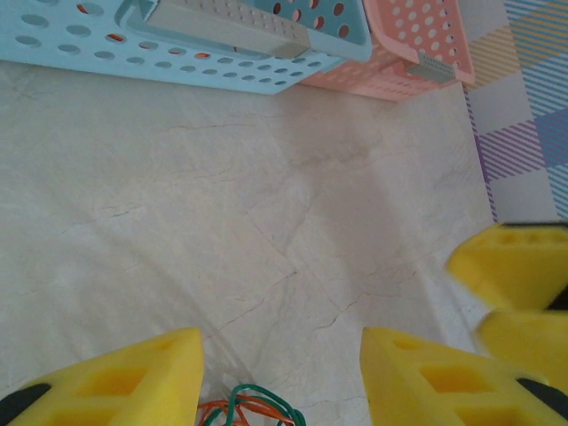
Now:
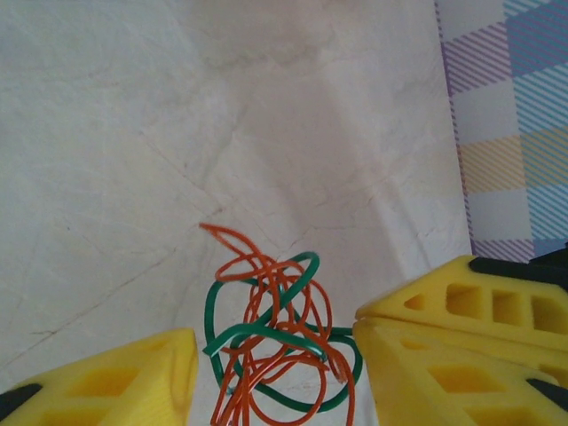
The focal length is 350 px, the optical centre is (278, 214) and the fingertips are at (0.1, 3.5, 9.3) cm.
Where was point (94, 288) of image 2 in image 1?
[210, 323]
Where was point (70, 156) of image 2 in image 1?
[204, 227]
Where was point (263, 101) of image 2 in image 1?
[328, 190]
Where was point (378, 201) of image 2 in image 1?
[422, 274]
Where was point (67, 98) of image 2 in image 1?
[206, 188]
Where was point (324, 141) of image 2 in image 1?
[374, 221]
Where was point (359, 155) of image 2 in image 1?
[404, 234]
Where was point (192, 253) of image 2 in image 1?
[274, 304]
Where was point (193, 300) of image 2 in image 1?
[273, 343]
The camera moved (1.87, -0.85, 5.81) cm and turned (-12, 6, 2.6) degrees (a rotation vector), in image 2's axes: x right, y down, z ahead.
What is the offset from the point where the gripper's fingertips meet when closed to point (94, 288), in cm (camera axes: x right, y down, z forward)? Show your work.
In image 1: (210, 323)
Lens distortion: small
With the camera's turn undone = (210, 323) rotated by (12, -6, -2.6) degrees = (178, 252)
Shift in x = 178 - 94 = 84 px
Pixels from centre = 178 - 278 = -100 px
Depth = (focal length × move right - pixels from centre × move ahead) / shift = (350 × 1.87 - (-100) × 5.81) / 84 = (654.5 - (-581)) / 84 = 1235.5 / 84 = 14.7 cm
Right of the camera = (x - centre x) × depth / focal length = (94 - 278) × 14.7 / 350 = -7.7 cm
Down from the camera = (y - centre y) × depth / focal length = (288 - 214) × 14.7 / 350 = 3.1 cm
Offset = (right, down, depth) - fingertips = (-7.7, 3.1, 14.7) - (0.1, 3.5, 9.3) = (-7.8, -0.4, 5.4) cm
Would the fingertips close on that exact spot? no
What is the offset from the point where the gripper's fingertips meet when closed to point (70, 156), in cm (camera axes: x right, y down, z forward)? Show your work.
In image 1: (204, 227)
Lens distortion: small
With the camera's turn undone = (204, 227) rotated by (12, -6, -2.6) degrees = (162, 157)
Shift in x = 162 - 70 = 92 px
Pixels from centre = 162 - 278 = -116 px
Depth = (focal length × move right - pixels from centre × move ahead) / shift = (350 × 1.87 - (-116) × 5.81) / 92 = (654.5 - (-673.96)) / 92 = 1328.46 / 92 = 14.4 cm
Right of the camera = (x - centre x) × depth / focal length = (70 - 278) × 14.4 / 350 = -8.6 cm
Down from the camera = (y - centre y) × depth / focal length = (156 - 214) × 14.4 / 350 = -2.4 cm
Offset = (right, down, depth) - fingertips = (-8.6, -2.4, 14.4) - (0.1, 3.5, 9.3) = (-8.7, -5.9, 5.1) cm
Would the fingertips close on that exact spot? no
